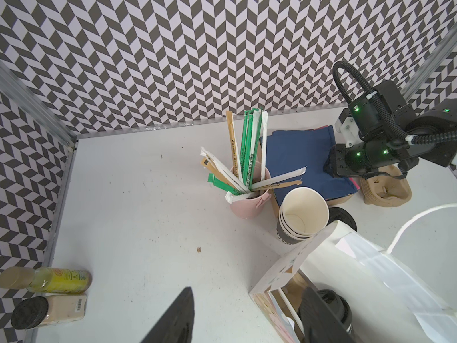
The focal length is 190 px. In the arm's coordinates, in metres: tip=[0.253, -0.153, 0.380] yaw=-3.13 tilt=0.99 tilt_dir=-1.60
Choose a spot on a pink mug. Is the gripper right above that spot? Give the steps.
Pink mug: pixel (246, 208)
Where the gripper would land: (228, 300)
Gap right in the image ≈ 0.037 m
Gap up in the image ≈ 0.171 m
Image right, in the arm's axes = (cos(yaw), sin(yaw)) = (cos(-3.13), sin(-3.13)) = (-1.000, -0.012)
Image up, in the arm's axes = (-sin(yaw), cos(yaw)) = (0.012, -1.000)
Move = gap right × image right + gap up × image up = 0.037 × (-1.000, -0.012) + 0.171 × (0.012, -1.000) = (-0.035, -0.171) m
New position = tip + move = (0.253, -0.153) + (-0.035, -0.171) = (0.218, -0.324) m
Distance to move = √((-0.035)² + (-0.171)²) = 0.175 m
Lined up (within 0.02 m)? 0.175 ≥ 0.02, so no
